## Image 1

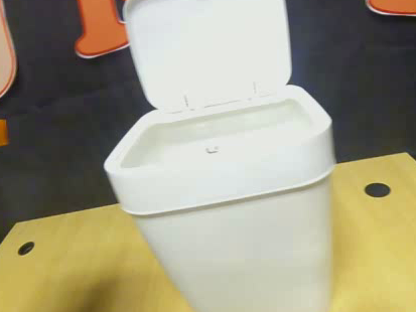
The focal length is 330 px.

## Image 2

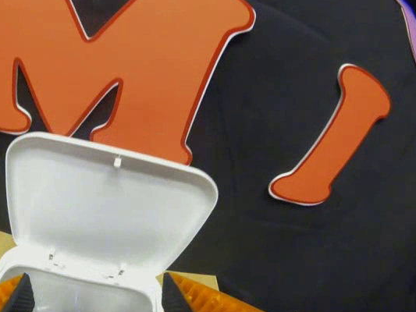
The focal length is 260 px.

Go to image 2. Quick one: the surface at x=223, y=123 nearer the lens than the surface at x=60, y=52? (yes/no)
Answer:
no
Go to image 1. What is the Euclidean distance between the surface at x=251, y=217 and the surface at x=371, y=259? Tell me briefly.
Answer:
Somewhere around 266 millimeters.
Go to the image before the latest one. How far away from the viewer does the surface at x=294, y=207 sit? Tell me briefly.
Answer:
Looks like 252 millimeters.
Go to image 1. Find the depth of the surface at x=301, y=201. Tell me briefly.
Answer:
Roughly 250 millimeters from the viewpoint.
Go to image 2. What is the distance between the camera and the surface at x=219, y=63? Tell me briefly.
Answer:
Maybe 282 millimeters.
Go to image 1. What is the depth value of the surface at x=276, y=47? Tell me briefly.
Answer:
Around 368 millimeters.
